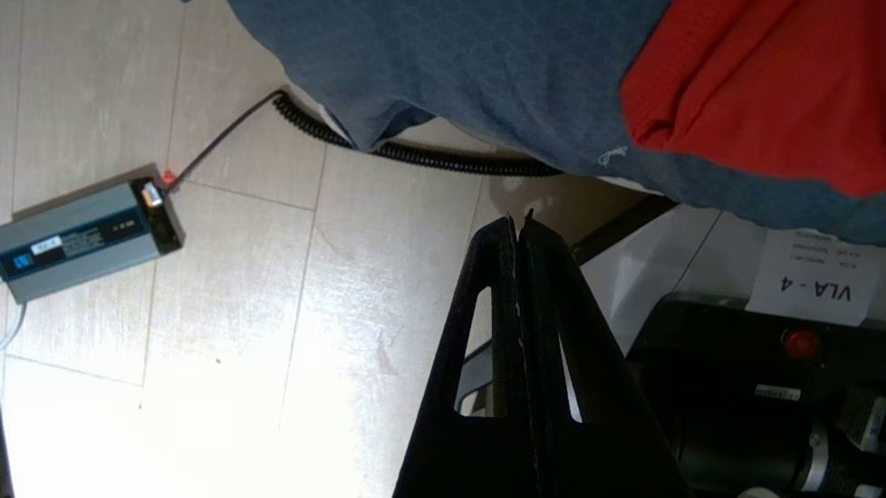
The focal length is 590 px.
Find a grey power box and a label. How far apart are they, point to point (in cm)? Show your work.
Grey power box: at (107, 231), depth ~ 75.5 cm
Label: at (820, 272), depth ~ 47.7 cm
Offset across the image ~ 74.5 cm
Depth offset = 75.5 - 47.7 = 27.8 cm
Straight-line distance = sqrt(offset across the image**2 + depth offset**2) = sqrt(74.5**2 + 27.8**2) = 79.5 cm
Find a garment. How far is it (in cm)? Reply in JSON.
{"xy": [836, 68], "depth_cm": 16.5}
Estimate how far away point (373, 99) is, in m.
0.271
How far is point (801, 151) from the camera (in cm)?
18.6
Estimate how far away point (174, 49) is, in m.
0.716
